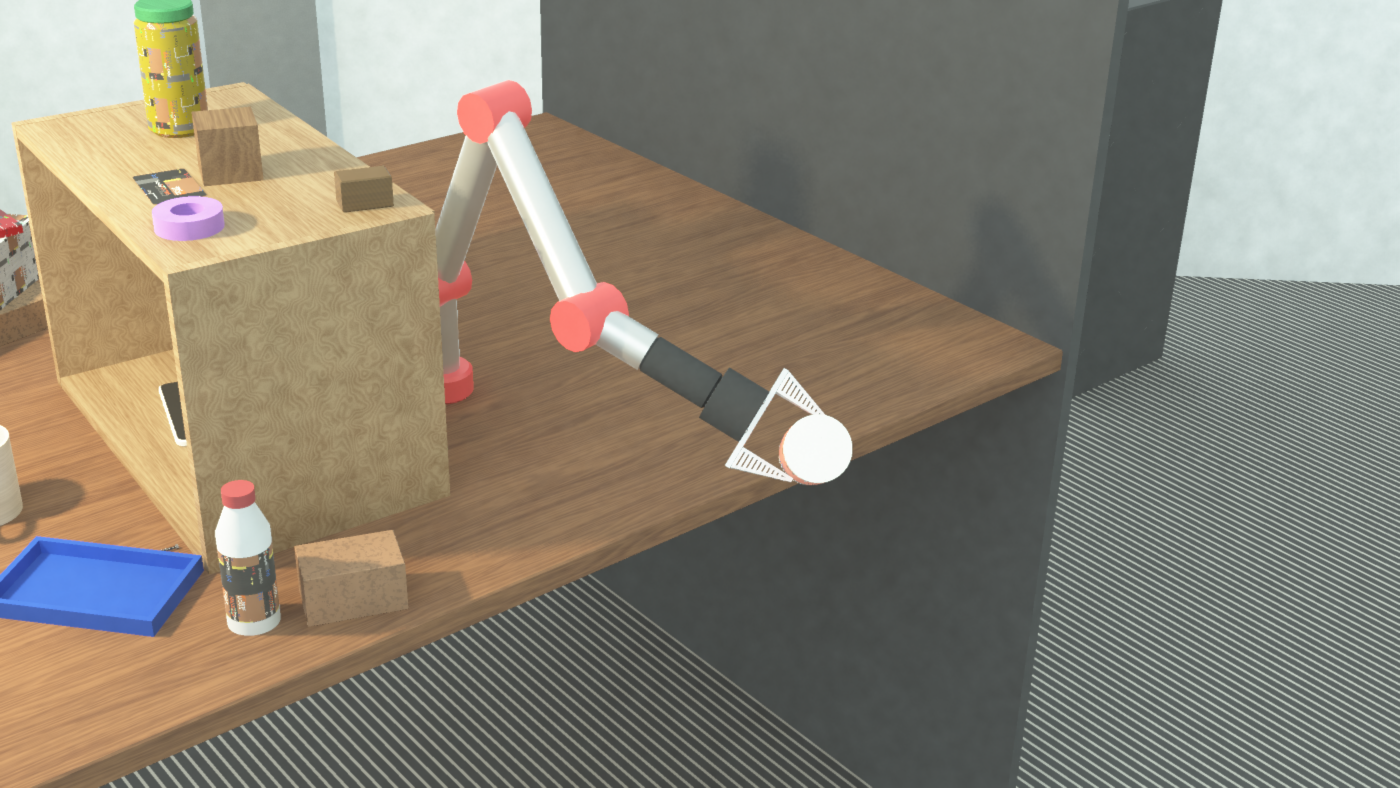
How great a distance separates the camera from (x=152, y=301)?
6.777 ft

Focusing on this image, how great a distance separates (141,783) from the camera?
276.6cm

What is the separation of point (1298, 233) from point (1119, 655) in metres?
1.898

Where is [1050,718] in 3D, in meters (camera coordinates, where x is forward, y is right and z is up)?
(2.962, 0.613, -0.567)

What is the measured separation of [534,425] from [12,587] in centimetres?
59.7

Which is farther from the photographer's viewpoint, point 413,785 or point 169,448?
point 413,785

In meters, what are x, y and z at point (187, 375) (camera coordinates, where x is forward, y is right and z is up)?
(1.601, -0.484, 0.017)

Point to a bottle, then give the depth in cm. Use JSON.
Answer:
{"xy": [815, 450], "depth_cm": 162.6}

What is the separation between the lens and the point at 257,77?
4238 mm

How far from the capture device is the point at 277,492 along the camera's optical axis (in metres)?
1.714

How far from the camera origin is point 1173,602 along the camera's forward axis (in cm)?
327.9

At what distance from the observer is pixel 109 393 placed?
6.576 feet

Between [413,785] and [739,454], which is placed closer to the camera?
[739,454]

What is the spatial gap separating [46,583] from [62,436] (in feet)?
1.004

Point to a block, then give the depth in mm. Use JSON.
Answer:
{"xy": [227, 146], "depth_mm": 1729}

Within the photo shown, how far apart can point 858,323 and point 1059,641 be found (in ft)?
3.819

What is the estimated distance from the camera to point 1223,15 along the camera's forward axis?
4.297m

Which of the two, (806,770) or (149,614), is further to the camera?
(806,770)

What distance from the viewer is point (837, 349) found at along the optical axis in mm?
2178
